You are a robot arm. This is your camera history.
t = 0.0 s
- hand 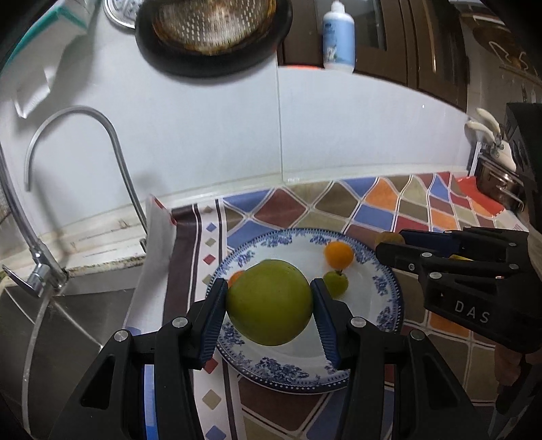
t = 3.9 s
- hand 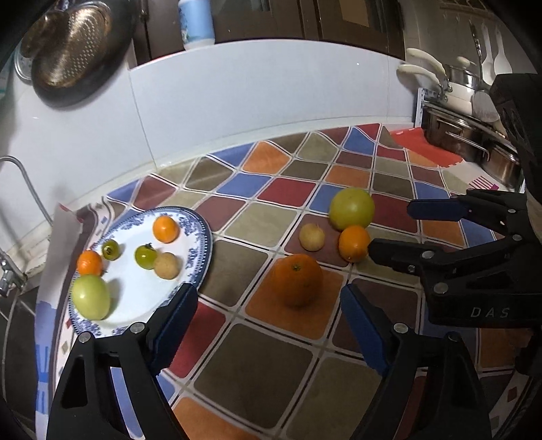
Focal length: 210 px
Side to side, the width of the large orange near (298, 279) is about 3.9 cm.
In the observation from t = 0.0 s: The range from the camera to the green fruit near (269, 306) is 9.3 cm.
